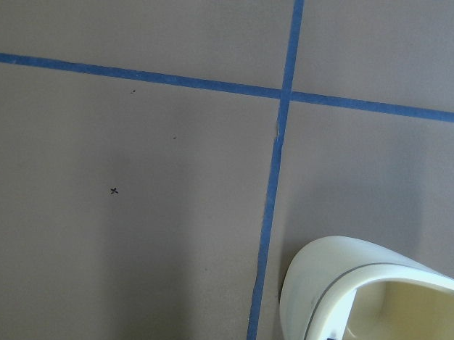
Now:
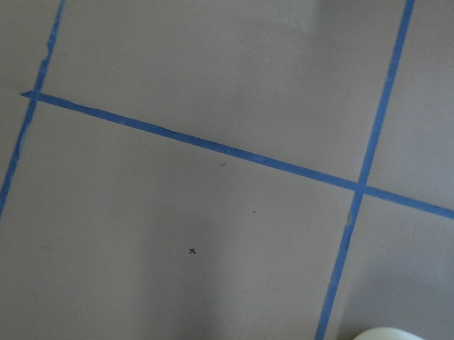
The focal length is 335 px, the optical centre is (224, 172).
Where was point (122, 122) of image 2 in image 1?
[13, 61]
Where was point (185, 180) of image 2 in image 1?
[94, 115]
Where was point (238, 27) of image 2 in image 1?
out of view
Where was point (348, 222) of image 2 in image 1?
[277, 134]
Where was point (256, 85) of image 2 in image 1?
out of view
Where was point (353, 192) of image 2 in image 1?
[278, 100]
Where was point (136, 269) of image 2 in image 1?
[58, 219]
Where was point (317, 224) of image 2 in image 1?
[244, 141]
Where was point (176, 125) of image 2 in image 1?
[74, 55]
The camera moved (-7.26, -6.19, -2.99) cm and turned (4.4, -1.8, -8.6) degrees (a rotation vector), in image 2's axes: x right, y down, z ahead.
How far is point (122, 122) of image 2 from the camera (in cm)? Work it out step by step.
In image 1: (13, 61)
Lens distortion: small
Without the rotation = (13, 61) rotated by (-4.4, 1.8, 8.6) degrees = (49, 63)
Parallax in x = 49 - 122 = -73 px
Pixels from centre = 49 - 224 = -175 px
Depth = (focal length · move right - pixels from centre · move ahead) / parallax = (335 · (-7.26) - (-175) · (-2.99)) / (-73) = (-2432.1 - 523.25) / (-73) = -2955.35 / (-73) = 40.5 cm
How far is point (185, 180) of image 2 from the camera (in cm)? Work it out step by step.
In image 1: (94, 115)
Lens distortion: small
Without the rotation = (94, 115) rotated by (-4.4, 1.8, 8.6) degrees = (115, 124)
Parallax in x = 115 - 185 = -70 px
Pixels from centre = 115 - 224 = -109 px
Depth = (focal length · move right - pixels from centre · move ahead) / parallax = (335 · (-7.26) - (-109) · (-2.99)) / (-70) = (-2432.1 - 325.91) / (-70) = -2758.01 / (-70) = 39.4 cm
